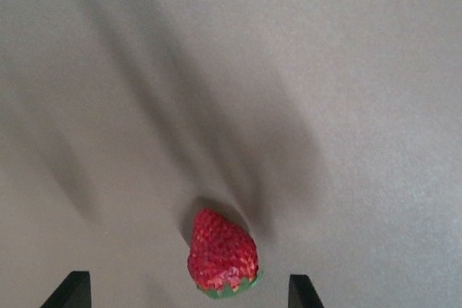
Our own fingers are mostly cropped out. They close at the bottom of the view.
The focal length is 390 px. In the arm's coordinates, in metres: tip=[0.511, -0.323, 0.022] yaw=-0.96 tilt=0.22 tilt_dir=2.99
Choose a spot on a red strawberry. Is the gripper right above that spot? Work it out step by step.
Red strawberry: pixel (223, 255)
Going straight down, the gripper lands at: (201, 267)
Gap right in the image: about 0.014 m
Gap up in the image: about 0.020 m
Image right, in the arm's axes = (cos(yaw), sin(yaw)) = (cos(-0.96), sin(-0.96)) = (0.574, -0.819)
Image up, in the arm's axes = (-sin(yaw), cos(yaw)) = (0.819, 0.574)
Move = gap right * image right + gap up * image up = 0.014 * (0.574, -0.819) + 0.020 * (0.819, 0.574) = (0.024, 0.000) m
Goal = tip + move = (0.511, -0.323) + (0.024, 0.000) = (0.535, -0.323) m
Length of the move = sqrt(0.024^2 + 0.000^2) = 0.024 m
Lined up (within 0.02 m)? 0.024 >= 0.02, so no
